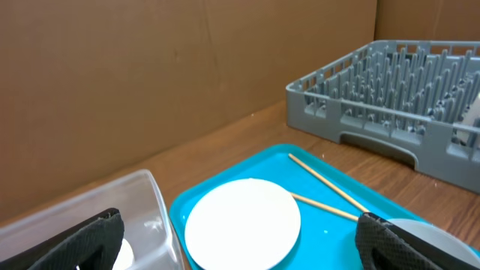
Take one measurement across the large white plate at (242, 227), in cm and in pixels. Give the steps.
Actual size ~ 18.5 cm
Opposite edges: (186, 224), (300, 224)
Size in the image = 300 - 186 = 114 px
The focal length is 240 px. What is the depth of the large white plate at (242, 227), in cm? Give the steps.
Depth = focal length * actual size / size in the image = 240 * 18.5 / 114 = 38.9 cm
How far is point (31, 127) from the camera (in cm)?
51.1
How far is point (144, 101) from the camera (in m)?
0.599
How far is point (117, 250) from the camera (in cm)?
9.3
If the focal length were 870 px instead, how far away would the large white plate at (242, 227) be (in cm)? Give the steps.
Depth = focal length * actual size / size in the image = 870 * 18.5 / 114 = 141.2 cm
